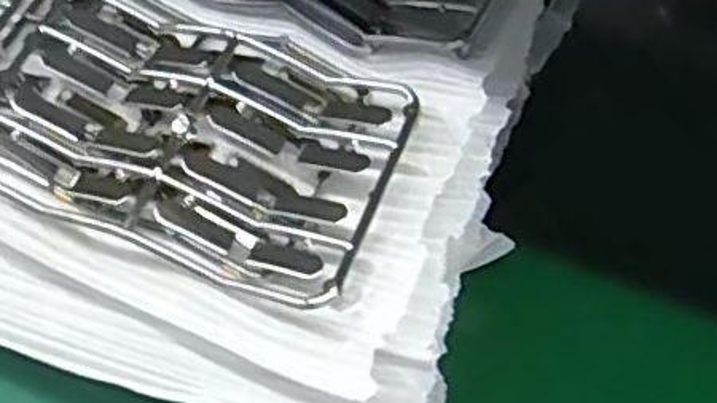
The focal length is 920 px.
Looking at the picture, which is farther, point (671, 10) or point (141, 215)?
point (671, 10)

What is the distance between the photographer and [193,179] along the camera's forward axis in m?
0.318

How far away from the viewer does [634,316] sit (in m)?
0.459

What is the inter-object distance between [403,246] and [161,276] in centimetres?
8.6

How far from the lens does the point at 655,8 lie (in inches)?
66.02

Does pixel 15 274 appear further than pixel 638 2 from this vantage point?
No

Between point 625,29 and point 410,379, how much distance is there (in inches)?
60.07

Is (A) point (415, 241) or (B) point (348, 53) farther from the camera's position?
(B) point (348, 53)

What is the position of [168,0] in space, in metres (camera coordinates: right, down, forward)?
(-0.078, -0.082, 0.367)

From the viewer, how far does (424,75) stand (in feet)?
1.113

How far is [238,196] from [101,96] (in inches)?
2.89

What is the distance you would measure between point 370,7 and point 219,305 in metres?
0.133

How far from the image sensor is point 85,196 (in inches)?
12.98

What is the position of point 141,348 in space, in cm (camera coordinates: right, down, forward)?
(-7.9, 5.3, 32.9)

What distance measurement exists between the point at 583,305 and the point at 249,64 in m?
0.226

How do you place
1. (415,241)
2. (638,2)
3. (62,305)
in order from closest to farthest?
1. (415,241)
2. (62,305)
3. (638,2)

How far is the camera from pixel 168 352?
0.325m

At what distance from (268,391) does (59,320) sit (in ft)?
0.288

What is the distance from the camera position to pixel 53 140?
1.088 feet

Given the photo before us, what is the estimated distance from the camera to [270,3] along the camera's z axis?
0.362m

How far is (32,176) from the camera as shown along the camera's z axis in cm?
32.8

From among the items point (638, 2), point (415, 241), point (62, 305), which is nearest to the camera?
point (415, 241)

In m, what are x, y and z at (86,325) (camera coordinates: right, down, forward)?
(-0.101, 0.046, 0.336)
